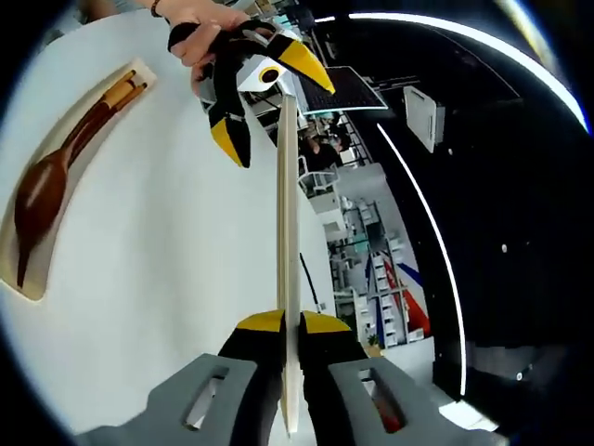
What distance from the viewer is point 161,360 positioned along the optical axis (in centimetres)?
10.9

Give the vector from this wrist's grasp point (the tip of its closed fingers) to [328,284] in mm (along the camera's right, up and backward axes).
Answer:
(144, -225, -731)

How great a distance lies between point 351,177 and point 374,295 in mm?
3166

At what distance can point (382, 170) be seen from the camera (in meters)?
5.025

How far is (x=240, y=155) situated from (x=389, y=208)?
5.315 meters

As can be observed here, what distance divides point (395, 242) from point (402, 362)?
307.9 centimetres

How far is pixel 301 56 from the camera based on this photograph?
0.096 metres

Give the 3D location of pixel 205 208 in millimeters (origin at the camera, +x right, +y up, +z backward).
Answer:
(-113, 19, -233)

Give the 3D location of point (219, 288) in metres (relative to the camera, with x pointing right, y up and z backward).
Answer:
(-0.091, -0.080, -0.220)

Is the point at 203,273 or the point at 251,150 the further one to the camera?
the point at 251,150

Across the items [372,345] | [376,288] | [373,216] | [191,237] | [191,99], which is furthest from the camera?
[373,216]

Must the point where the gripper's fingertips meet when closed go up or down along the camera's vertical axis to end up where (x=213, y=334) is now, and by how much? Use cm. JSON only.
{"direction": "down", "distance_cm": 7.0}

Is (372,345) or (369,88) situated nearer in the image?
(369,88)

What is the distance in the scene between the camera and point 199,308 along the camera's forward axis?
17.8 cm

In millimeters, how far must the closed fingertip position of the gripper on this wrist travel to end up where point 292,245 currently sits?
53

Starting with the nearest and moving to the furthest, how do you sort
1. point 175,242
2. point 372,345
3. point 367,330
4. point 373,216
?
point 175,242 → point 372,345 → point 367,330 → point 373,216

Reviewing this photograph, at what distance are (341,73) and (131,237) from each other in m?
0.773

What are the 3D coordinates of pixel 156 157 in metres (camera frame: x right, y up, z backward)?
(-0.147, 0.070, -0.164)

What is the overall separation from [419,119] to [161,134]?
3.556 m

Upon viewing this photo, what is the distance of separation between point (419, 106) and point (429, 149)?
2.383ft

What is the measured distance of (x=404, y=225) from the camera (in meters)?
4.578

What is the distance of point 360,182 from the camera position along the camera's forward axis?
5.101 meters

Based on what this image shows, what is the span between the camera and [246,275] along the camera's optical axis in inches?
11.17

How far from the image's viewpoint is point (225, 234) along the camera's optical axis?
0.259 metres

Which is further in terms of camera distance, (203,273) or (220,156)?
(220,156)

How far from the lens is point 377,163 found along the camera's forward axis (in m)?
5.115

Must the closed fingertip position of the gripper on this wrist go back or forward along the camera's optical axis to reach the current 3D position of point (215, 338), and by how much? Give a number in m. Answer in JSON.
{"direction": "forward", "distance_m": 0.056}
